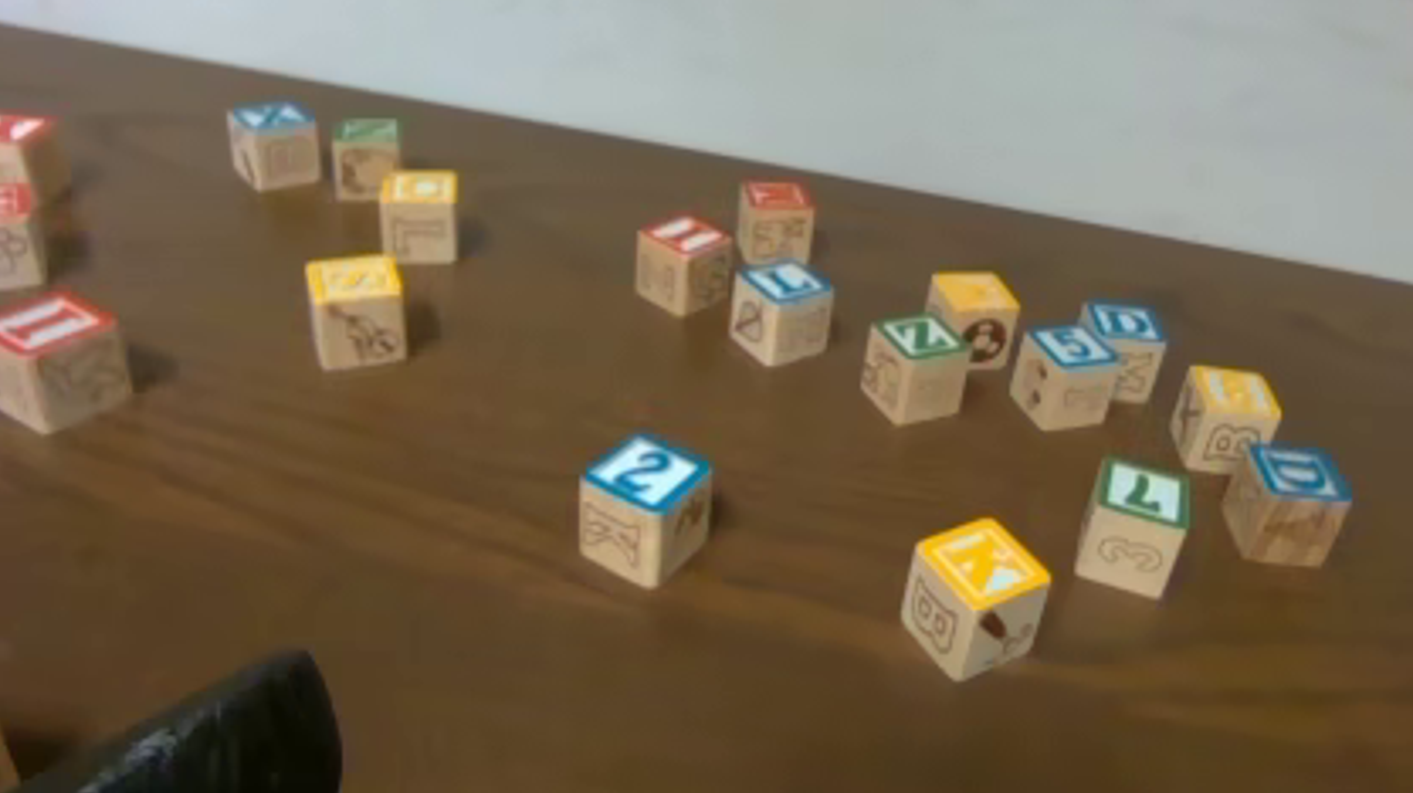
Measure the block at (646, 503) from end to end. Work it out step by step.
Real size ≈ 4.2 cm
Endpoints: (612, 571), (675, 447)
Size in pixels = √((675 - 612)² + (571 - 447)²) = 139 px
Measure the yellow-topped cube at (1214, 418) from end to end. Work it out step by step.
Real size ≈ 4.0 cm
Endpoints: (1174, 418), (1279, 418)
Size in pixels = 1279 - 1174 = 105 px
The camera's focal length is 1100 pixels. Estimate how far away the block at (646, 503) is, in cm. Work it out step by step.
Depth = focal length · real size / size in pixels = 1100 · 4.2 / 139 = 33.2 cm
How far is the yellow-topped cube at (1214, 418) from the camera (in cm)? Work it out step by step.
Depth = focal length · real size / size in pixels = 1100 · 4.0 / 105 = 41.9 cm
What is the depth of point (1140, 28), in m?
0.57
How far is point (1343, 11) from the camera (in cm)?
55.5
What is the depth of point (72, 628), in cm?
29.2
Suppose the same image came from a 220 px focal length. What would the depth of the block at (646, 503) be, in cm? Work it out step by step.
Depth = focal length · real size / size in pixels = 220 · 4.2 / 139 = 6.6 cm
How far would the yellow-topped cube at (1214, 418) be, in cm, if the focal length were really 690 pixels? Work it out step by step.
Depth = focal length · real size / size in pixels = 690 · 4.0 / 105 = 26.3 cm
